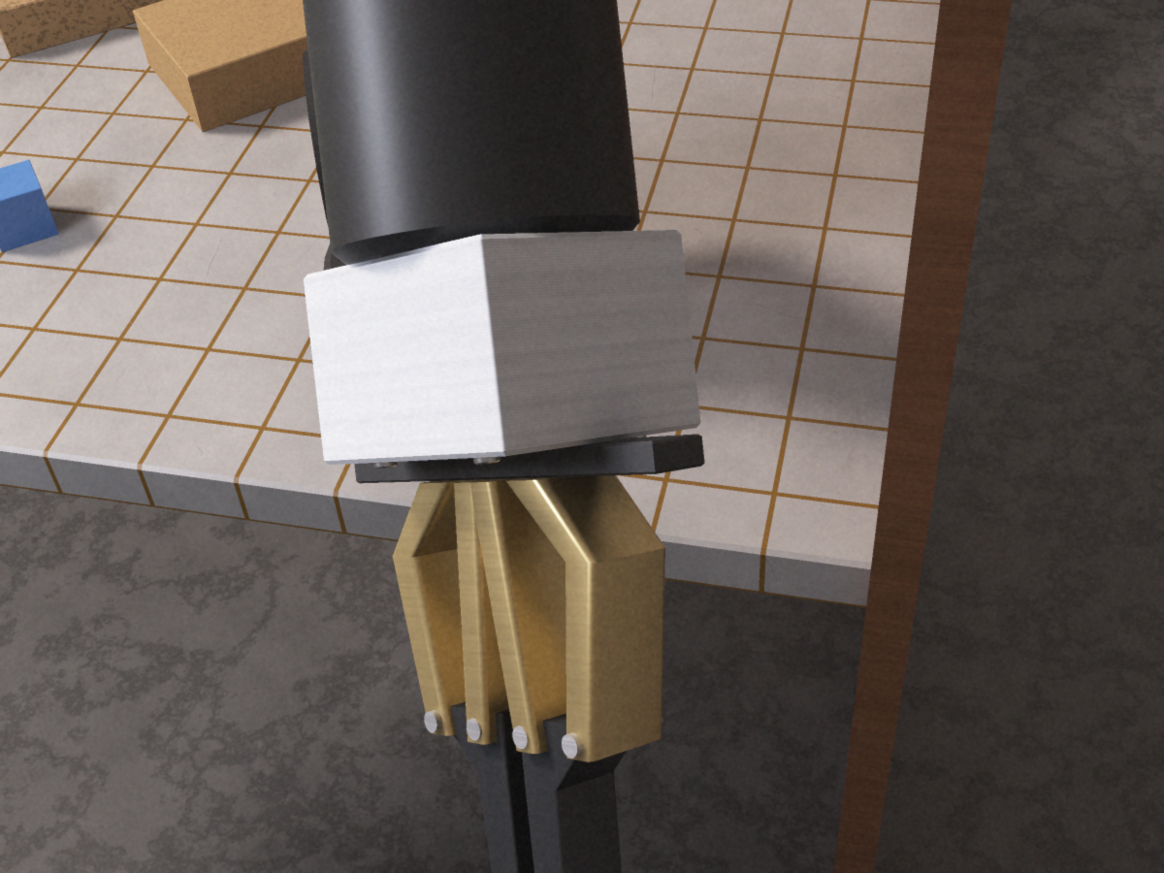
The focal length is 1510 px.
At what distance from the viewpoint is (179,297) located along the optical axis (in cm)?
78.4

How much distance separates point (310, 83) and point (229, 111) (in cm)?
25.9

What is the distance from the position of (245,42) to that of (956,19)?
55.7 cm

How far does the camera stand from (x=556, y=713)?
0.984ft

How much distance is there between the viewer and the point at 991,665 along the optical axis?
5.461ft

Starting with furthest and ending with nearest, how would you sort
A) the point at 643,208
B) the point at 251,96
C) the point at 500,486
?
the point at 251,96 > the point at 643,208 > the point at 500,486

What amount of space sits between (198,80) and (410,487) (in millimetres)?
332

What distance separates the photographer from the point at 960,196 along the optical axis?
1.578 ft

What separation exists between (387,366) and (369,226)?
0.091 feet

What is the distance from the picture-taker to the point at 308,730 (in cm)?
165.5

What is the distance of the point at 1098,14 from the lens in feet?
8.596

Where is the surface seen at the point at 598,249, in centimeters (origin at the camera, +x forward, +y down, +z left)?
(28.6, -3.5, -0.3)

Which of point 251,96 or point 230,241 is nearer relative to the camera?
point 230,241

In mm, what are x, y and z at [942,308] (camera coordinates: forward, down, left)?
(514, -44, -123)

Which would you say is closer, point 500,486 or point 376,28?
point 376,28

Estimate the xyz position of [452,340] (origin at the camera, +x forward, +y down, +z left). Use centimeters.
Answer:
(27.7, -1.8, 2.4)

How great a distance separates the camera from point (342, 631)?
175.0 centimetres

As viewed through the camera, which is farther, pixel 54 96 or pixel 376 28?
pixel 54 96

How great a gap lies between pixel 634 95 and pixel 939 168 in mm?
443

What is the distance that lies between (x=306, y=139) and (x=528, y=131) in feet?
2.082

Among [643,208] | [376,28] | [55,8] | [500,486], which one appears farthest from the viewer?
[55,8]

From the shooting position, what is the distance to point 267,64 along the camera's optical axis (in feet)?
2.912

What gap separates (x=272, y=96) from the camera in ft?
2.960
